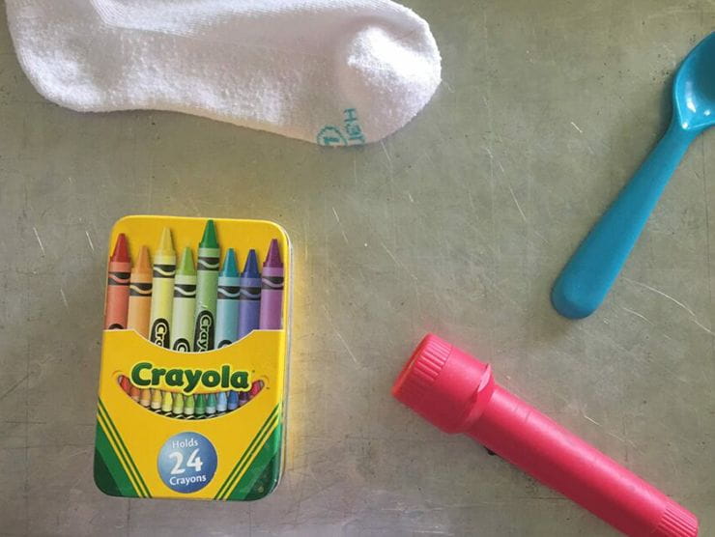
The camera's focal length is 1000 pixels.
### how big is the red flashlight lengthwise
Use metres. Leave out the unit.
0.15

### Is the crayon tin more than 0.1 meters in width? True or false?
false

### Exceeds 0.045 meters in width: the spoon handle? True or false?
false

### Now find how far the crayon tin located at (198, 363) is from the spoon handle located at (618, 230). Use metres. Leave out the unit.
0.20

